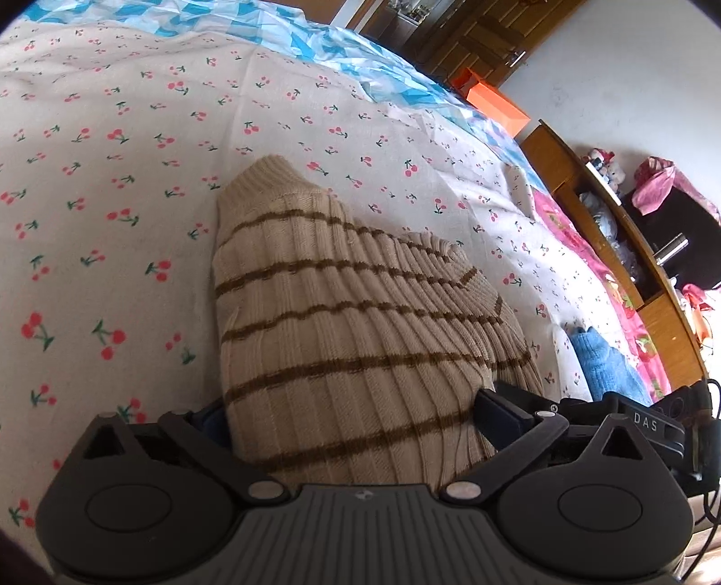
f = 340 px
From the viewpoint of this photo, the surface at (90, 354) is 9.9 cm away.
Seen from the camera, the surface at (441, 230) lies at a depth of 30.5 cm.
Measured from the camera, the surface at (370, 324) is 13.2 cm away.
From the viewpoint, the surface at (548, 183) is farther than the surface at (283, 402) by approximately 119.1 cm.
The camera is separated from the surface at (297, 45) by 44.5 cm.
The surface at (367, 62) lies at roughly 56.8 cm from the camera.
